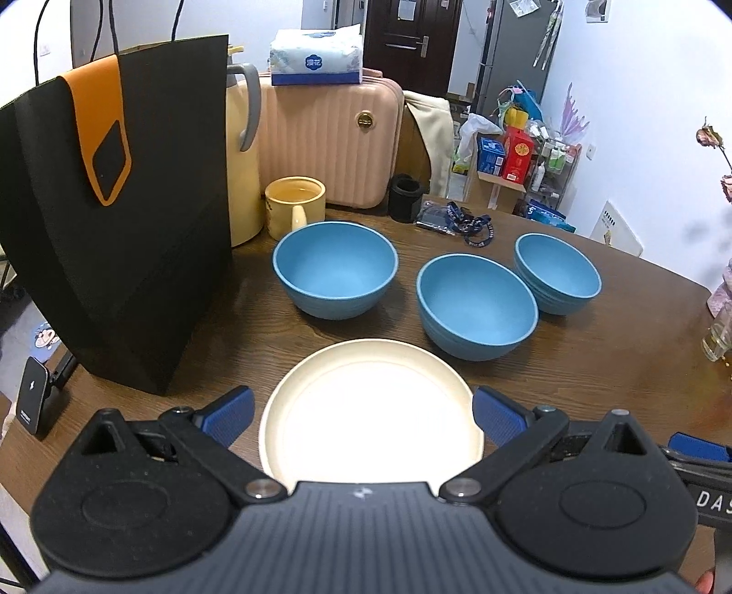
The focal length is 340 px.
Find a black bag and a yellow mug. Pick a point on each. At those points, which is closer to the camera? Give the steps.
Black bag: pixel (115, 205), depth ≈ 20.5 cm
Yellow mug: pixel (296, 211), depth ≈ 45.9 cm
Comparison: 20.5 < 45.9
Answer: black bag
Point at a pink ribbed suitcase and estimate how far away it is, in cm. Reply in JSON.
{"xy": [336, 135], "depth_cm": 49.5}
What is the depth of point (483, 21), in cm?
304.0
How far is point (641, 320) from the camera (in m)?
0.479
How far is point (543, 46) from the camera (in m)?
1.943
